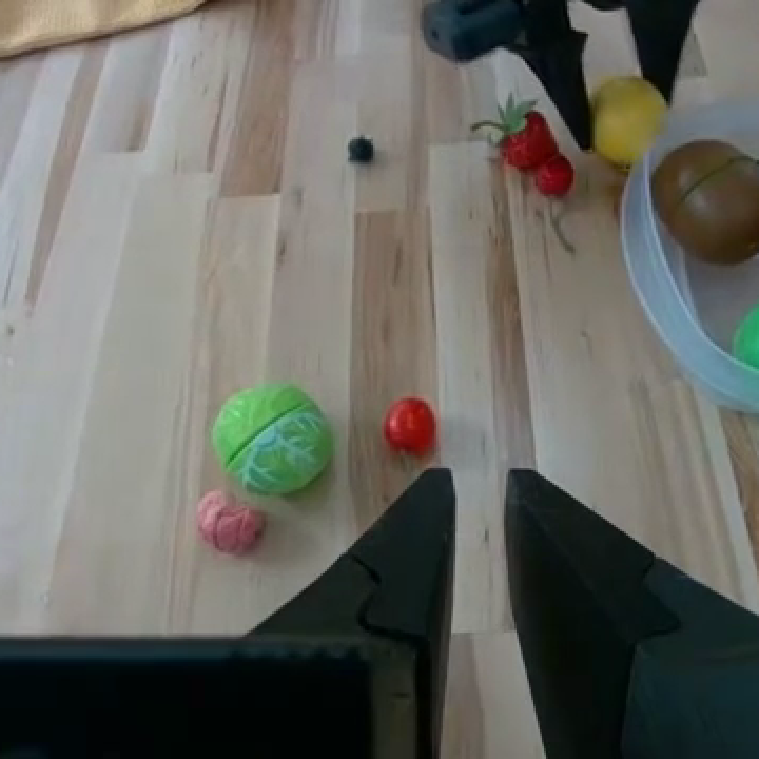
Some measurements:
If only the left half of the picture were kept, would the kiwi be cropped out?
yes
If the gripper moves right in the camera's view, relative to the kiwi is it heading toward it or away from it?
toward it
